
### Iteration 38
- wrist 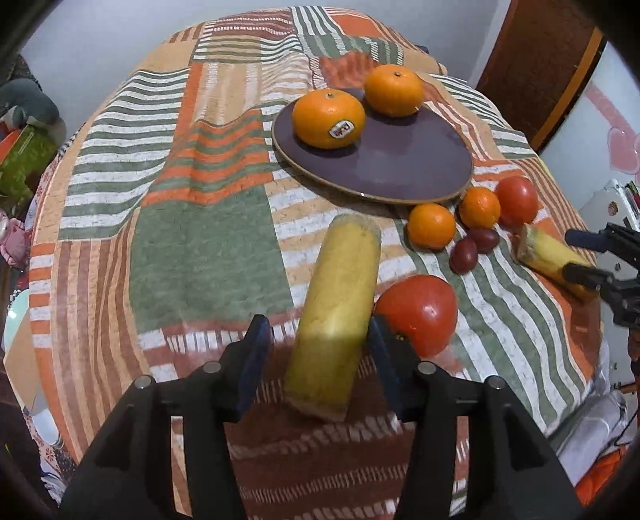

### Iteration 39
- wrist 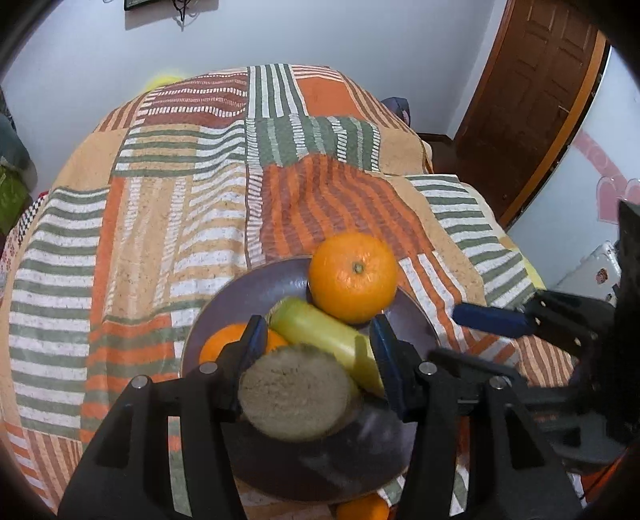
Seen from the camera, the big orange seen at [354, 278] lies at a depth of sixteen centimetres.
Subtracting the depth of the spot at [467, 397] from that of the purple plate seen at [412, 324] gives twelve centimetres.
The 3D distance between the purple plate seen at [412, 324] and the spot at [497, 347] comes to eleven centimetres.
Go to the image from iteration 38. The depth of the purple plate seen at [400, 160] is twenty centimetres.
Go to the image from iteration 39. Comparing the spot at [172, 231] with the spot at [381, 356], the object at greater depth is the spot at [172, 231].
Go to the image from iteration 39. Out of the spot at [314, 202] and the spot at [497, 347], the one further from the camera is the spot at [314, 202].
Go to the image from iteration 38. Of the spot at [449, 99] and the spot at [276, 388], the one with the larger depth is the spot at [449, 99].
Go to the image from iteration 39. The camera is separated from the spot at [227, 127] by thirty-two centimetres.
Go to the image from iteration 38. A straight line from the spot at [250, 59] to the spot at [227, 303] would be forty-one centimetres long.
